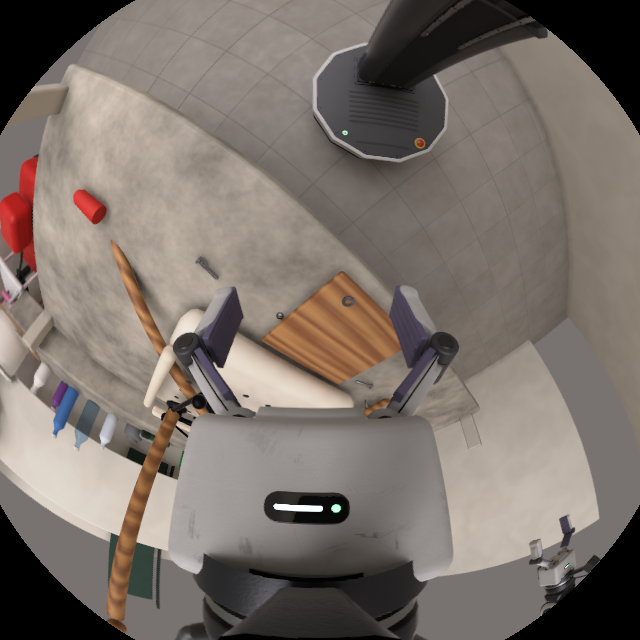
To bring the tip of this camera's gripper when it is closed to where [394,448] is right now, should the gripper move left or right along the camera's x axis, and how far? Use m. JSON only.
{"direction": "right", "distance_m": 0.021}

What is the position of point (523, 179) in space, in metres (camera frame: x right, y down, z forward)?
(1.316, -0.909, 0.794)

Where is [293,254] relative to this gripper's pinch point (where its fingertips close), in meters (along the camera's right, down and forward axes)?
(-0.055, -0.132, 0.337)

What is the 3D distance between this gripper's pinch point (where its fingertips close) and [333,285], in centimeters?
37.8

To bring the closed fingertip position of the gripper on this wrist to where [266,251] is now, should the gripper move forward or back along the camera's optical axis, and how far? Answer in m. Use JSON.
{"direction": "forward", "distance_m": 0.330}

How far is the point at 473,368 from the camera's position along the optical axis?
6.917 feet

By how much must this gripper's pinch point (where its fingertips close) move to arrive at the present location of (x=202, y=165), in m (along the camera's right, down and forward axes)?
(-0.232, -0.296, 0.190)

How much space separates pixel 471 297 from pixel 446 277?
0.35 metres

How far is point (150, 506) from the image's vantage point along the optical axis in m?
0.80

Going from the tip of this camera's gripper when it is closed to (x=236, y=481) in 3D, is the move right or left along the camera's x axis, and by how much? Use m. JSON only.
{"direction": "left", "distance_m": 0.017}

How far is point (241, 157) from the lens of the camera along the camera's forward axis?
33.3 centimetres

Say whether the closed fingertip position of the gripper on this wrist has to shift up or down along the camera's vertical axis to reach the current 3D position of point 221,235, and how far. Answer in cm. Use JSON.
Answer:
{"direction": "up", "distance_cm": 17.4}

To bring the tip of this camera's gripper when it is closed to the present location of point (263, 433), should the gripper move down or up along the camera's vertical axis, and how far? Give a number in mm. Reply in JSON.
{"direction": "down", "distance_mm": 41}

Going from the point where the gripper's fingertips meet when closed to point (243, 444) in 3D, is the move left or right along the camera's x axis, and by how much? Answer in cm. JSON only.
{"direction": "left", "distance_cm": 1.7}

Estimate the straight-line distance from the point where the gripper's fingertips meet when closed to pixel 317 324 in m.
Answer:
0.45

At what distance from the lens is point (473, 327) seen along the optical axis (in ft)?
5.47

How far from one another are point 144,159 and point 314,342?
0.66 meters

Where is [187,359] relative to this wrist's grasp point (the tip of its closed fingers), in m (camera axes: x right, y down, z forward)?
(-0.058, 0.030, -0.047)

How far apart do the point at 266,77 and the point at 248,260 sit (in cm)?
102.3

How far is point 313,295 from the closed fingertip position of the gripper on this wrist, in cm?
39.9
